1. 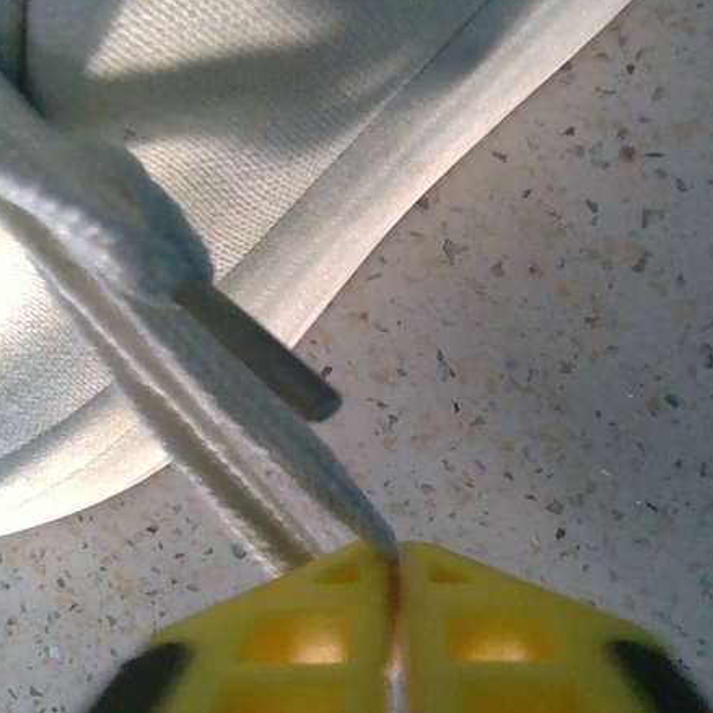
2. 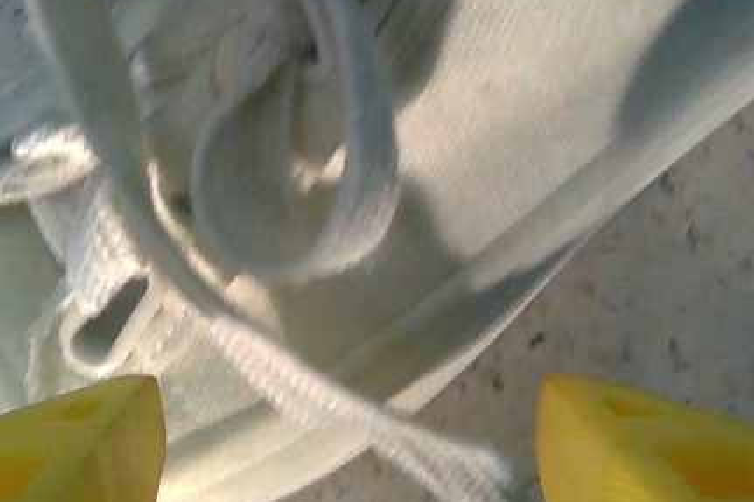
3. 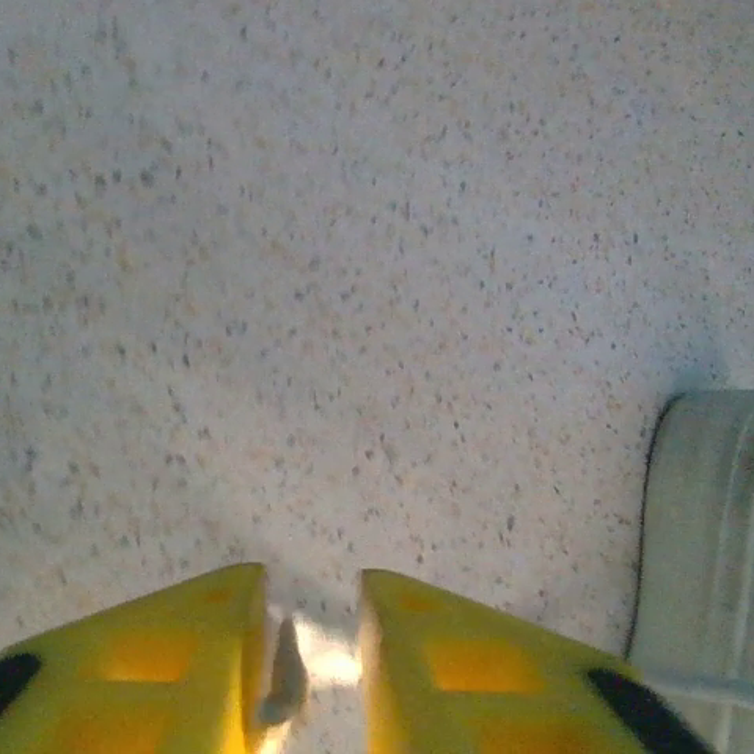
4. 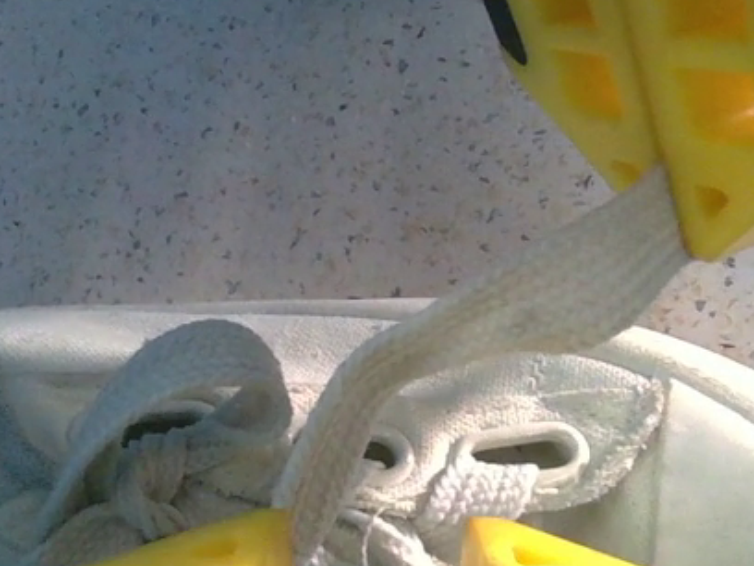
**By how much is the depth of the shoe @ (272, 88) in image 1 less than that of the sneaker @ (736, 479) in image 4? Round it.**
0.02 meters.

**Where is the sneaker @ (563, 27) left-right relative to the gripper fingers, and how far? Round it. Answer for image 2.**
0.03 meters right.

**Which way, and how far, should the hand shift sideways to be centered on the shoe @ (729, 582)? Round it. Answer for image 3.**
0.15 meters right.

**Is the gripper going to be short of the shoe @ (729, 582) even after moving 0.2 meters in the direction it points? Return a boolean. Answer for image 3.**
False

